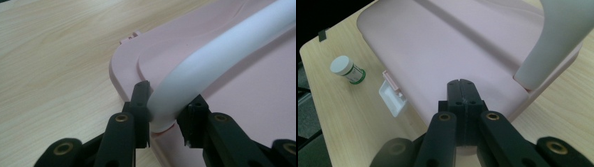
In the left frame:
* **3D dist pixel (x=67, y=104) to pixel (x=197, y=106):** 24.0 cm.
* **distance from pixel (x=9, y=41) to pixel (x=206, y=137):** 35.2 cm.
* **lens-to-pixel (x=157, y=111) distance:** 8.2 cm.
* **pixel (x=197, y=106) distance from lens:** 7.6 cm.
* **lens-to-pixel (x=9, y=41) distance:** 27.2 cm.
* **pixel (x=67, y=104) compared to pixel (x=206, y=137), nearer:** Pixel (x=206, y=137).
* **pixel (x=102, y=15) distance from pixel (x=193, y=99):** 29.8 cm.
* **range delta pixel (x=102, y=15) minus pixel (x=193, y=99):** 23.0 cm.
